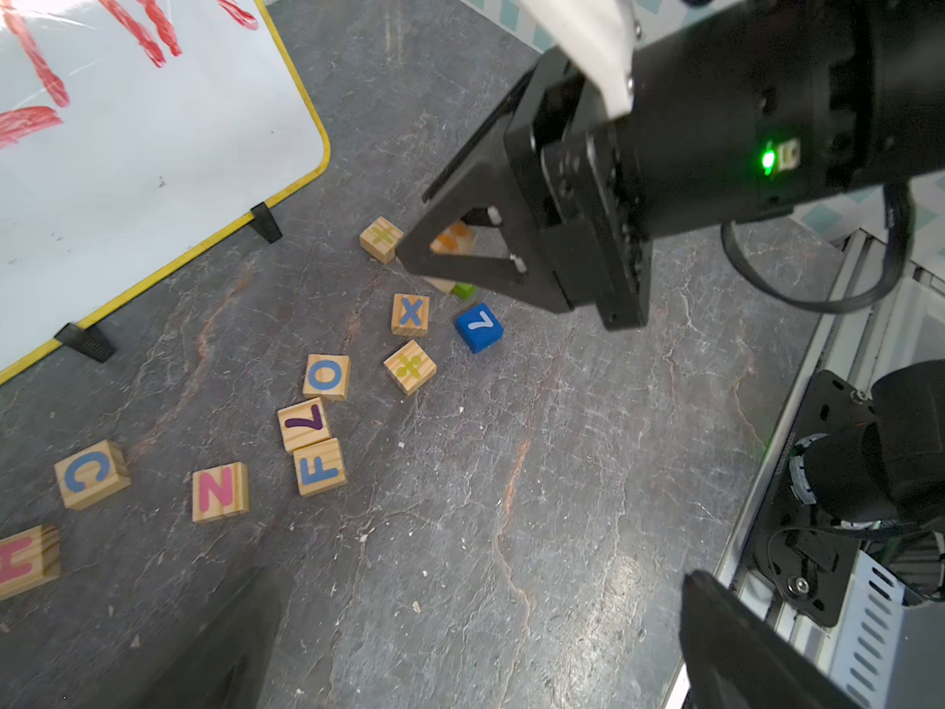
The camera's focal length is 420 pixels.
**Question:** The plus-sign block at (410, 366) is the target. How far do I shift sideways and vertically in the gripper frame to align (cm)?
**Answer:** left by 5.0, then down by 6.4

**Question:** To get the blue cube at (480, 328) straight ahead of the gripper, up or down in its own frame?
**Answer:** down

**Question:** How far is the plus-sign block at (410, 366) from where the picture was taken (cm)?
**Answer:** 32.6

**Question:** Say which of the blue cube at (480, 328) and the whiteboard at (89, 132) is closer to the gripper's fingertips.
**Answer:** blue cube

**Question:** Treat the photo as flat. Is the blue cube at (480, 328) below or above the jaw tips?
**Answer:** above

